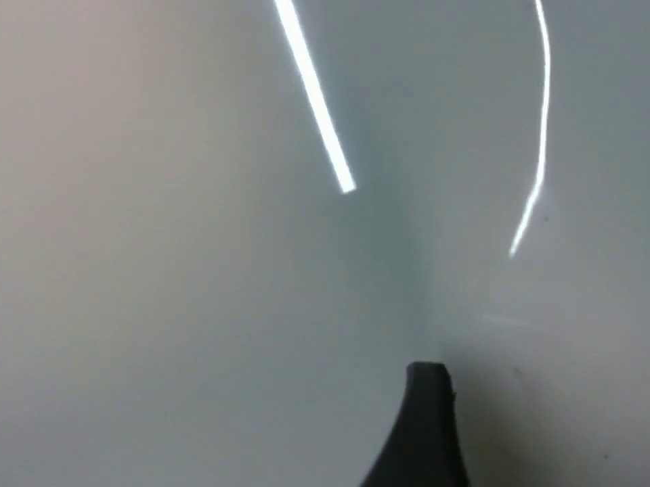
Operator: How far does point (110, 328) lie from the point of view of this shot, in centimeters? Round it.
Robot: Roughly 14 centimeters from the viewpoint.
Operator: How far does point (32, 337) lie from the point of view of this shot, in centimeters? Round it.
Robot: Roughly 15 centimeters from the viewpoint.
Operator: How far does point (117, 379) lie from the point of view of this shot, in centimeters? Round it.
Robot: Roughly 14 centimeters from the viewpoint.
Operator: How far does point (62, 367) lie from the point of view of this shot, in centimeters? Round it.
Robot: Roughly 15 centimeters from the viewpoint.
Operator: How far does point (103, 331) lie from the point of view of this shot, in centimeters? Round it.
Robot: Roughly 14 centimeters from the viewpoint.
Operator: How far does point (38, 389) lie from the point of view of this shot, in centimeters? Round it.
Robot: Roughly 15 centimeters from the viewpoint.
